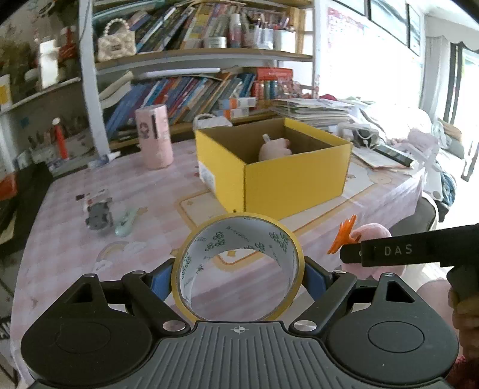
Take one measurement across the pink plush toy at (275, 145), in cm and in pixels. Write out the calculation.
Actual size ~ 6.7 cm
Edge pixels: (260, 148), (289, 143)
Size in the image = sqrt((289 - 260)**2 + (148 - 143)**2) = 29 px
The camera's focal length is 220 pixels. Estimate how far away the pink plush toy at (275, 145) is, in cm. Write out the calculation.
Depth = focal length * actual size / size in the image = 220 * 6.7 / 29 = 50.8 cm
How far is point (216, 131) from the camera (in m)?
0.465
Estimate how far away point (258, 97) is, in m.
0.915
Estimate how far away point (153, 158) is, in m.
0.544
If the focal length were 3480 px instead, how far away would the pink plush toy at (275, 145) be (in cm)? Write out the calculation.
Depth = focal length * actual size / size in the image = 3480 * 6.7 / 29 = 804.0 cm
